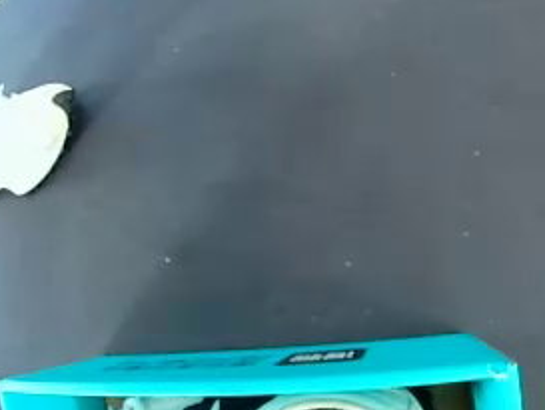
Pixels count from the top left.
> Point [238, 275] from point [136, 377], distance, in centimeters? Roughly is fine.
14 cm
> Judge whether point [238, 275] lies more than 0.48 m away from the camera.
no
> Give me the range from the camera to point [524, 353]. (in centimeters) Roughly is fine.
28 cm
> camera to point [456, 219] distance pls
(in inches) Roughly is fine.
13 in
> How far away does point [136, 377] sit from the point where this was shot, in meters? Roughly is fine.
0.26 m
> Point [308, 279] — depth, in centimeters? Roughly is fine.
35 cm
